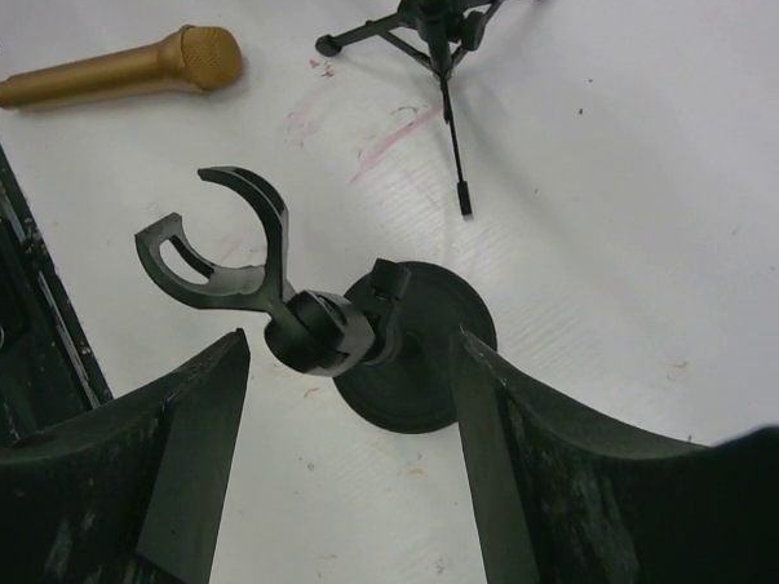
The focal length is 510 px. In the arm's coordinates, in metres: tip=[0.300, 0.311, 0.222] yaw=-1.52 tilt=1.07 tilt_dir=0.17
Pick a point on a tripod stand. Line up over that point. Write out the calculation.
Tripod stand: pixel (436, 14)
Where the gripper would land: (424, 359)
Error right in the picture: about 0.022 m
Error up in the picture: about 0.192 m
Picture right, in the arm's axes = (cos(yaw), sin(yaw)) = (cos(-1.52), sin(-1.52)) = (0.051, -0.999)
Picture up, in the arm's axes = (-sin(yaw), cos(yaw)) = (0.999, 0.051)
Move = error right * picture right + error up * picture up = 0.022 * (0.051, -0.999) + 0.192 * (0.999, 0.051) = (0.193, -0.012) m
New position = tip + move = (0.300, 0.311) + (0.193, -0.012) = (0.493, 0.299) m
Distance to move = sqrt(0.193^2 + (-0.012)^2) = 0.193 m
Lined up before the move (within 0.02 m)? 0.193 >= 0.02, so no
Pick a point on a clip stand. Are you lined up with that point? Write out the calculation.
Clip stand: pixel (398, 384)
Where the gripper would land: (424, 359)
Error right in the picture: about -0.018 m
Error up in the picture: about -0.016 m
Picture right, in the arm's axes = (cos(yaw), sin(yaw)) = (cos(-1.52), sin(-1.52)) = (0.051, -0.999)
Picture up, in the arm's axes = (-sin(yaw), cos(yaw)) = (0.999, 0.051)
Move = error right * picture right + error up * picture up = -0.018 * (0.051, -0.999) + (-0.016) * (0.999, 0.051) = (-0.017, 0.017) m
New position = tip + move = (0.300, 0.311) + (-0.017, 0.017) = (0.283, 0.328) m
Distance to move = sqrt((-0.017)^2 + 0.017^2) = 0.024 m
Lined up (within 0.02 m)? 0.024 >= 0.02, so no
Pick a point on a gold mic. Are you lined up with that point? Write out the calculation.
Gold mic: pixel (200, 57)
Where the gripper would land: (424, 359)
Error right in the picture: about -0.157 m
Error up in the picture: about 0.224 m
Picture right, in the arm's axes = (cos(yaw), sin(yaw)) = (cos(-1.52), sin(-1.52)) = (0.051, -0.999)
Picture up, in the arm's axes = (-sin(yaw), cos(yaw)) = (0.999, 0.051)
Move = error right * picture right + error up * picture up = -0.157 * (0.051, -0.999) + 0.224 * (0.999, 0.051) = (0.216, 0.168) m
New position = tip + move = (0.300, 0.311) + (0.216, 0.168) = (0.516, 0.479) m
Distance to move = sqrt(0.216^2 + 0.168^2) = 0.274 m
Lined up (within 0.02 m)? 0.274 >= 0.02, so no
